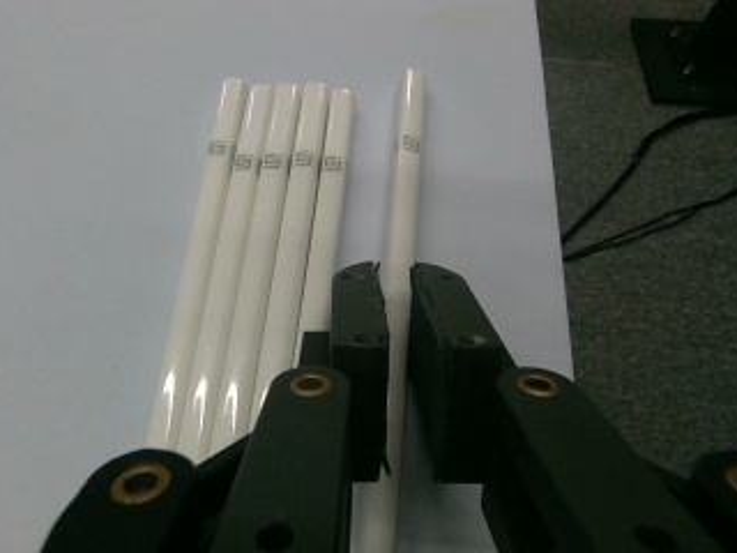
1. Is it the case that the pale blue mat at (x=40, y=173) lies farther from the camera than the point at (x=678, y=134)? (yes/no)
no
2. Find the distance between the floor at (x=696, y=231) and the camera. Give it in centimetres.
96.4 cm
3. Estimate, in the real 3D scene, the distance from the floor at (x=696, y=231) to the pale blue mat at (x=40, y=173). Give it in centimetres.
109.4 cm
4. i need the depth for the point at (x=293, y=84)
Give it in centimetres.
15.0 cm
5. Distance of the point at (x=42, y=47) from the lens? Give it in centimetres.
16.9 cm
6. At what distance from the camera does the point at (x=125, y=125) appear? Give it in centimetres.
15.0 cm
